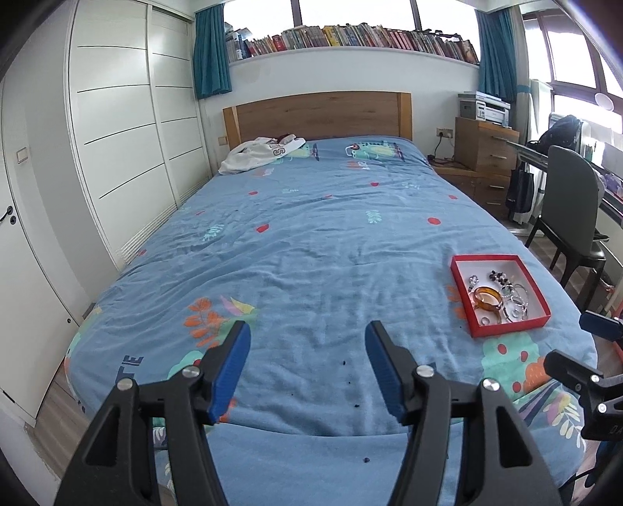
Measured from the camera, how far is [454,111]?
151.5 cm

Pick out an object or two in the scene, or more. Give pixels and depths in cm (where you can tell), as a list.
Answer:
- bed (319, 241): 63.3 cm
- red box (506, 331): 32.3 cm
- white garment (261, 153): 148.7 cm
- grey chair (572, 202)

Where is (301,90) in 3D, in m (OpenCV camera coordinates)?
(-0.053, -1.402, 1.584)

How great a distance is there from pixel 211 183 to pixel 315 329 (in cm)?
125.3

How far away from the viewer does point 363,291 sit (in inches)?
18.62

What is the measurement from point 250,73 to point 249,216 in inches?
63.43

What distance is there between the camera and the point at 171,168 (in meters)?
1.41

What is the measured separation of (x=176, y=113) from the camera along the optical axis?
4.474ft

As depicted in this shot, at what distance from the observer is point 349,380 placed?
1.075 feet

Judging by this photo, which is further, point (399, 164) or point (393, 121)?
point (393, 121)

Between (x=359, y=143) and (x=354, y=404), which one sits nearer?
(x=354, y=404)

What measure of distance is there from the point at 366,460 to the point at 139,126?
173.2 centimetres

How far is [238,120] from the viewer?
67.66 inches

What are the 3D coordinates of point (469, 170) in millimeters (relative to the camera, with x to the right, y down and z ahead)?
(1292, -733, 1496)

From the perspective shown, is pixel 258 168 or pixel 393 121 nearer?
pixel 258 168

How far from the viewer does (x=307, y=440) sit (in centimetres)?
25.8

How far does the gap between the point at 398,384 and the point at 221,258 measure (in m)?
0.61

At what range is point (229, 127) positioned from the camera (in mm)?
1749
